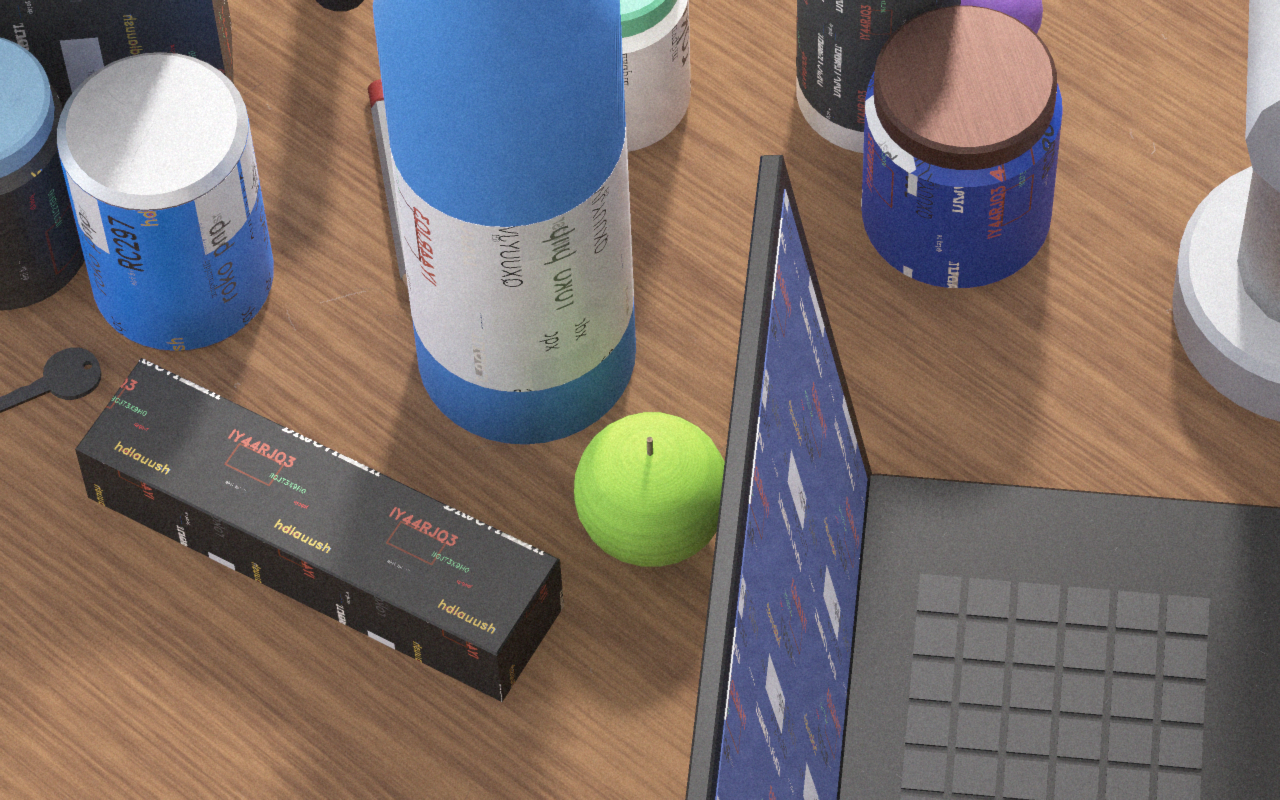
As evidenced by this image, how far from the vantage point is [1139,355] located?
5.601ft

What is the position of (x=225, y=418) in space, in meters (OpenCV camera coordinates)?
(-0.161, 0.007, 1.656)

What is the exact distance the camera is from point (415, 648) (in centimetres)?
163.4

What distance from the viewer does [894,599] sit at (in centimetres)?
163.8

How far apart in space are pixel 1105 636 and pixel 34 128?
1.496 feet

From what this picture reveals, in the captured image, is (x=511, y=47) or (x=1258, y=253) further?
(x=1258, y=253)

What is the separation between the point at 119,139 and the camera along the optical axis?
1.640 m

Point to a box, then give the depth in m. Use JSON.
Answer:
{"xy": [322, 529], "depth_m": 1.629}

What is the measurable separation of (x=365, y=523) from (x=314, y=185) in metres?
0.190

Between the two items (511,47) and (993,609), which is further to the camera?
(993,609)

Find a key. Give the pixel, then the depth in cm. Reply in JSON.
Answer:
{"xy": [60, 379], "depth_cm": 171.0}

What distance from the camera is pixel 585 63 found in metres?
1.500

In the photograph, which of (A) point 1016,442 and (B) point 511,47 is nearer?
(B) point 511,47

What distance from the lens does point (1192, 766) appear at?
1597mm

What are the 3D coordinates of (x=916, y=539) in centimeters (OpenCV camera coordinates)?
(10.7, 5.4, 165.2)

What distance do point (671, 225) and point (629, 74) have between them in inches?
2.75

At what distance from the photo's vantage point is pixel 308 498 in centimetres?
163.7

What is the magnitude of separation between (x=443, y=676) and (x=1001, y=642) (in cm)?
21.4

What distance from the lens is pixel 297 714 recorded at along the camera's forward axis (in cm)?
163.2
